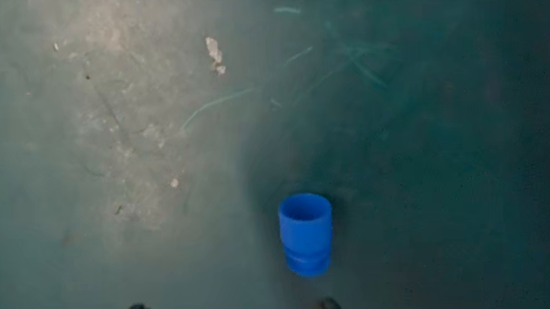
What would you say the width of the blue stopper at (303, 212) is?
1.5 cm
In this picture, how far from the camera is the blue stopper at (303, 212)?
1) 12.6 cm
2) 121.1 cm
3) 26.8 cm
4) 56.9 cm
1)
